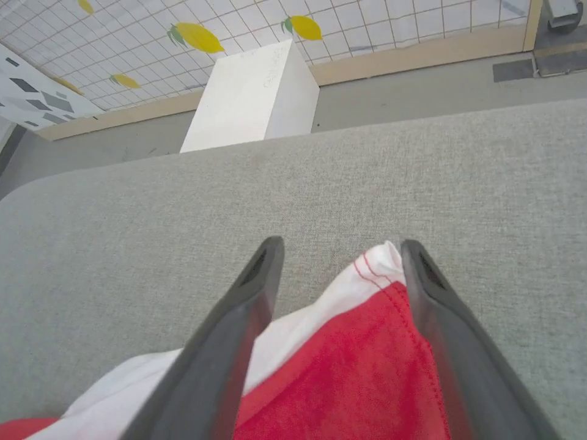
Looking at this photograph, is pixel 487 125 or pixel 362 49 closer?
pixel 487 125

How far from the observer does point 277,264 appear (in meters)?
0.099

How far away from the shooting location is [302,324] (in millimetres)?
146

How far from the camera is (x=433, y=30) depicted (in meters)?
0.552

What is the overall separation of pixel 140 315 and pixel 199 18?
683 mm

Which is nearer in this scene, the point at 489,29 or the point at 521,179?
the point at 521,179

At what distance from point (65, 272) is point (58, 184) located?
15.9 centimetres

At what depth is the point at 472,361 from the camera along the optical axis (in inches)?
2.33

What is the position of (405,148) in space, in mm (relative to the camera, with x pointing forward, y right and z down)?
(187, 72, -46)

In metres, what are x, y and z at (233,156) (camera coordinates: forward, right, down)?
(0.262, -0.049, -0.053)

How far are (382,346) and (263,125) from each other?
0.529 m

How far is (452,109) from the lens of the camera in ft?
1.811

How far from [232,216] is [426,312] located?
0.554ft

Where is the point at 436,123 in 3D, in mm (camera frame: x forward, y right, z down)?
(188, 94, -64)

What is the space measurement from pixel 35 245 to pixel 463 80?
72.3 centimetres

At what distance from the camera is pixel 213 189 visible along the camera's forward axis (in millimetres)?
250

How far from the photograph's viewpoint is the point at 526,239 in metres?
0.130

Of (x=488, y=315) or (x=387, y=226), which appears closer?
(x=488, y=315)

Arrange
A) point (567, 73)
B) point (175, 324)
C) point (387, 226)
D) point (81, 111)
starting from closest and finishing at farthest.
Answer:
point (387, 226), point (175, 324), point (567, 73), point (81, 111)

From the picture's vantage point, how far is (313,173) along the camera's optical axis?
0.210 m

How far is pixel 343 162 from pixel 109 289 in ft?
0.666

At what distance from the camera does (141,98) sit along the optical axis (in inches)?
39.24

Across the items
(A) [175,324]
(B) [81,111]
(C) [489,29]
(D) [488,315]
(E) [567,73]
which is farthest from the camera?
(B) [81,111]
